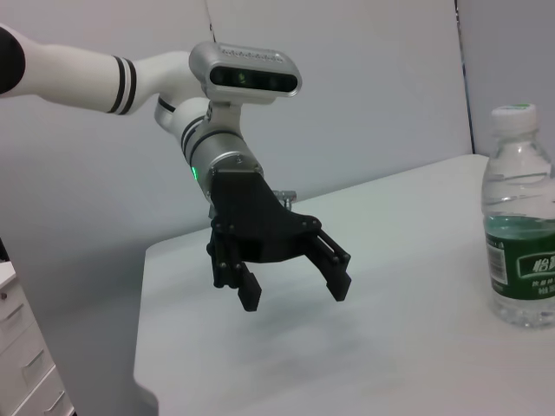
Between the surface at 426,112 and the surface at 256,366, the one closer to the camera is the surface at 256,366.
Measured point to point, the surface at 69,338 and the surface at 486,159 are 76.3 centimeters apart.
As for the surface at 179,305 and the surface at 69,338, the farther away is the surface at 69,338.
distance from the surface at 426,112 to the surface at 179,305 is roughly 55.3 centimeters
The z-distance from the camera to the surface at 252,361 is 48.1 centimeters.
